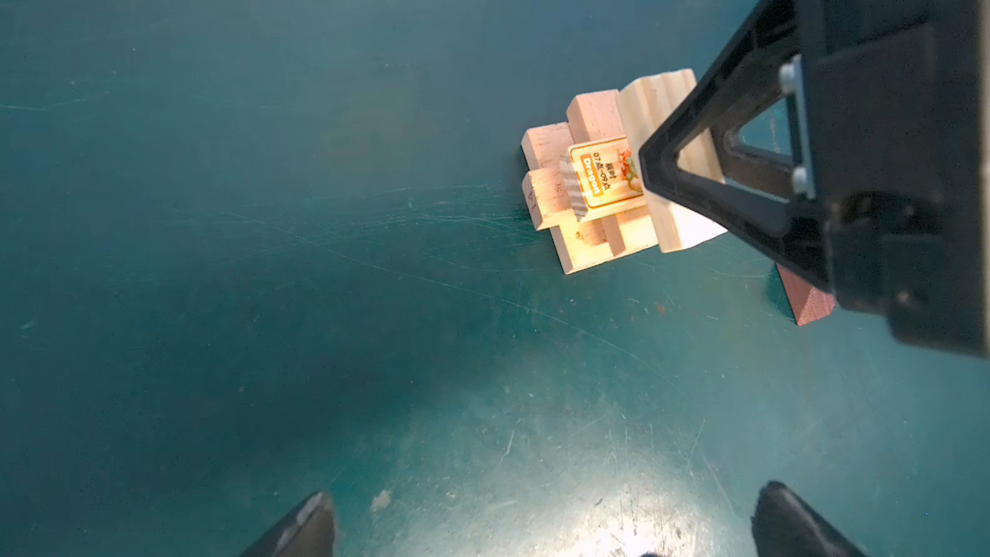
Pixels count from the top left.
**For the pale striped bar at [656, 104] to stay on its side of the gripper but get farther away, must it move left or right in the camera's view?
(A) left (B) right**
B

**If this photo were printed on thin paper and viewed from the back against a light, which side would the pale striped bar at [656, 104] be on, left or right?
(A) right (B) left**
B

